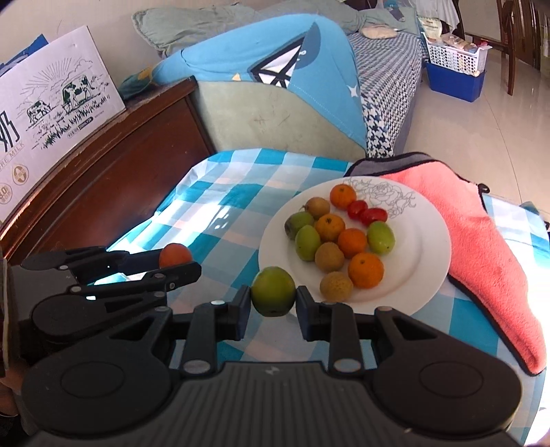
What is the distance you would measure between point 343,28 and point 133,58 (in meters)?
1.20

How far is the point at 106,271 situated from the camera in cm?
17.8

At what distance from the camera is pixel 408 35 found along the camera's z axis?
3.453 ft

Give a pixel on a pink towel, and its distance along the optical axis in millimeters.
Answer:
(481, 248), 181 millimeters

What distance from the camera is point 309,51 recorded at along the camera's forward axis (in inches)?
11.13

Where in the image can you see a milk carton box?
(45,103)

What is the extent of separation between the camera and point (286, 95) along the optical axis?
1.161ft

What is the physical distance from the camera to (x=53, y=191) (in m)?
0.26

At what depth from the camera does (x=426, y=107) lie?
111.2cm

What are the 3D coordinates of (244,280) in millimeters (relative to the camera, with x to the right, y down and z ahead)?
(-29, 53, 275)

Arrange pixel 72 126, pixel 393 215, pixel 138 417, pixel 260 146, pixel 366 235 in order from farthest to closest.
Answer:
pixel 260 146
pixel 72 126
pixel 393 215
pixel 366 235
pixel 138 417

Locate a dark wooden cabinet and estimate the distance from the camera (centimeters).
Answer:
[103, 165], 32.7 centimeters

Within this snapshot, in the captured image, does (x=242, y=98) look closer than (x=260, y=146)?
Yes

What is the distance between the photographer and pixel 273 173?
411 mm

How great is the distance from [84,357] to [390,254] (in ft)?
0.83

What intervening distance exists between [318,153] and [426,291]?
0.956ft

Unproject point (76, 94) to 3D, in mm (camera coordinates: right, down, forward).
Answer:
(-321, -225, 285)

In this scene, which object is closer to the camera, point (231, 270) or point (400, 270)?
point (400, 270)

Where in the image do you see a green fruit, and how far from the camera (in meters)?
[273,291], 0.133 meters

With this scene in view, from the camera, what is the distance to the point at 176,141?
0.44 meters

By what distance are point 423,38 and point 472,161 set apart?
993mm
